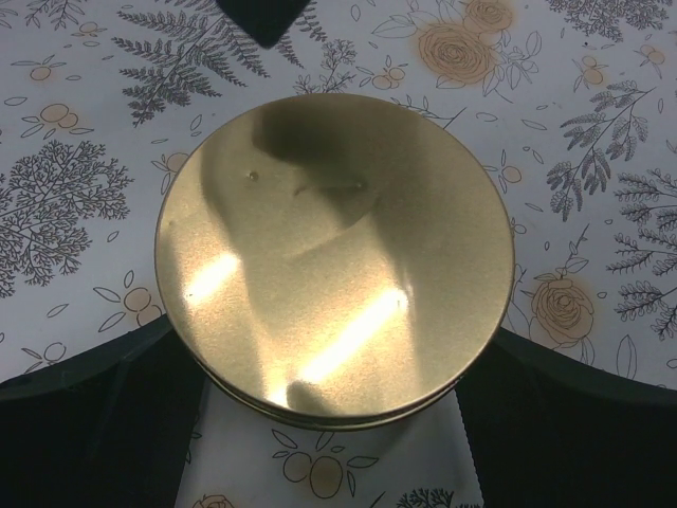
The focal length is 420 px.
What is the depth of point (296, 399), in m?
0.080
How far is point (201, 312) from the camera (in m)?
0.085
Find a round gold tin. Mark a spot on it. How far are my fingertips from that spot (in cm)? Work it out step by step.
Where the fingertips would meet: pixel (326, 308), depth ≈ 14.9 cm
Round gold tin: pixel (334, 258), depth ≈ 9.0 cm
Ahead = object depth - fingertip depth = 9.0 - 14.9 = -5.9 cm
Right of the fingertips ≈ 0.2 cm
Down from the fingertips ≈ -1.8 cm
Straight-line distance = √(ahead² + right² + down²) = √((-5.9)² + 0.2² + (-1.8)²) = 6.2 cm
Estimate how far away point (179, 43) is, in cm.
20.0
